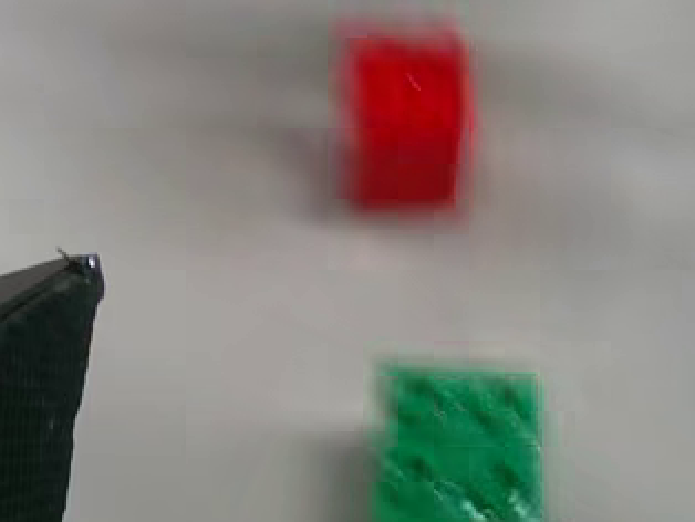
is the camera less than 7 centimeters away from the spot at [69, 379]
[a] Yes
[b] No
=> [b] No
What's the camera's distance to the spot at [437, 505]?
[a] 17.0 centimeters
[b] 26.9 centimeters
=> [a] 17.0 centimeters
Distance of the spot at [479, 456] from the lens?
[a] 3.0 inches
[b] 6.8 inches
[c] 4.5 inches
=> [b] 6.8 inches
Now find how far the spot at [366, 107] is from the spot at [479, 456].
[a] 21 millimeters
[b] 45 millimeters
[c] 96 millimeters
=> [c] 96 millimeters
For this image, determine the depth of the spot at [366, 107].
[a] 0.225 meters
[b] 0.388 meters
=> [a] 0.225 meters
